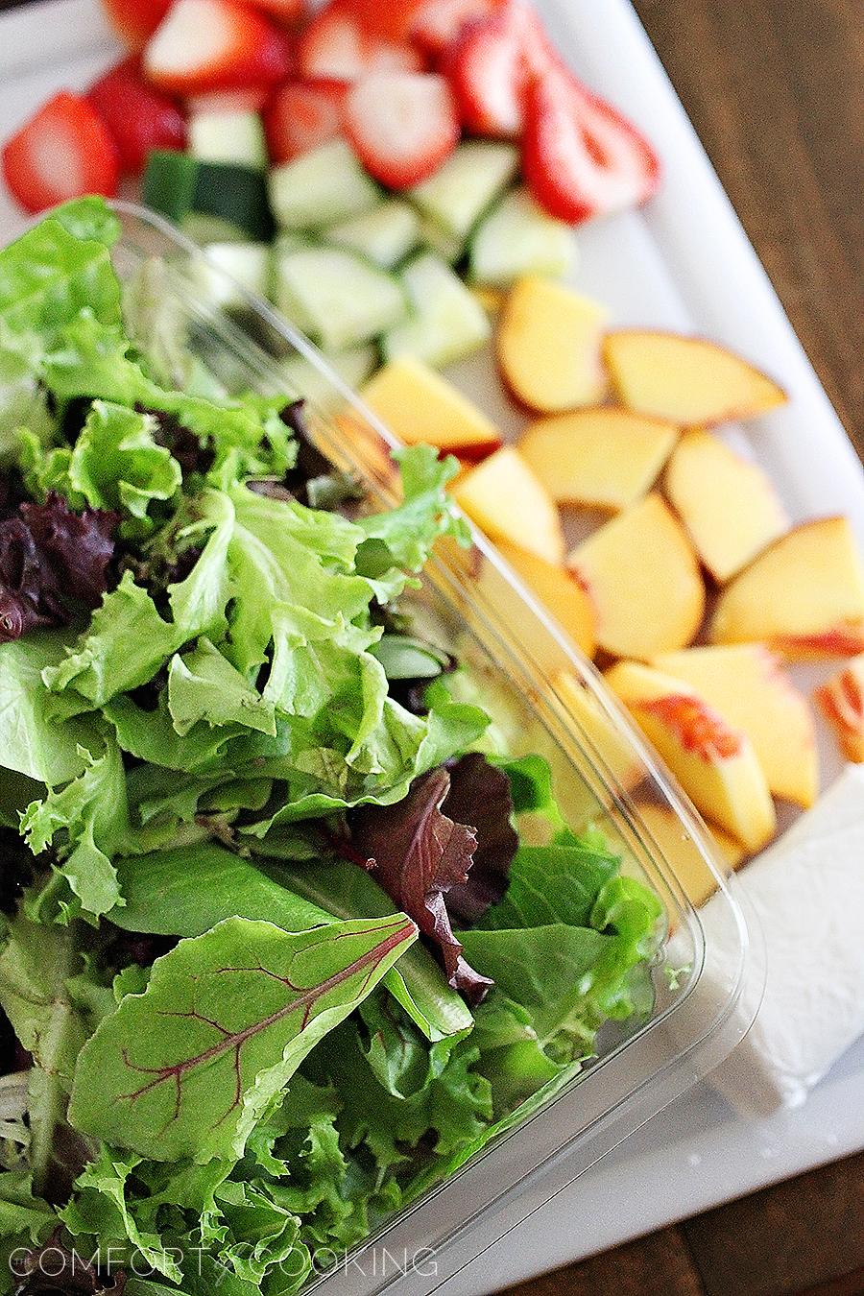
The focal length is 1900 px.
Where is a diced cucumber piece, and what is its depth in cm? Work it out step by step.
Location: (337, 296)
Edges: (274, 276), (404, 317)
Size in the image = sqrt((404 - 274)^2 + (317 - 276)^2) = 136 px
Real size: about 3.5 cm
Distance = focal length * real size / size in the image = 1900 * 3.5 / 136 = 48.9 cm
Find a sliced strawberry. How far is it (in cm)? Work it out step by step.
Location: (583, 152)
Edges: (530, 88), (629, 206)
Size in the image = sqrt((629 - 530)^2 + (206 - 88)^2) = 154 px
Real size: about 3.9 cm
Distance = focal length * real size / size in the image = 1900 * 3.9 / 154 = 48.1 cm
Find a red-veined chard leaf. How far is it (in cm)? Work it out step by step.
Location: (223, 1033)
Edges: (84, 1132), (401, 914)
Size in the image = sqrt((401 - 84)^2 + (1132 - 914)^2) = 385 px
Real size: about 7.2 cm
Distance = focal length * real size / size in the image = 1900 * 7.2 / 385 = 35.5 cm
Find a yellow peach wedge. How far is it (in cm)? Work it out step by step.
Location: (685, 378)
Edges: (604, 356), (784, 403)
Size in the image = sqrt((784 - 604)^2 + (403 - 356)^2) = 186 px
Real size: about 4.7 cm
Distance = focal length * real size / size in the image = 1900 * 4.7 / 186 = 48.0 cm
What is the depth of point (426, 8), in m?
0.487
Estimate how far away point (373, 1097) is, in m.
0.380
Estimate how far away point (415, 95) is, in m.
0.478
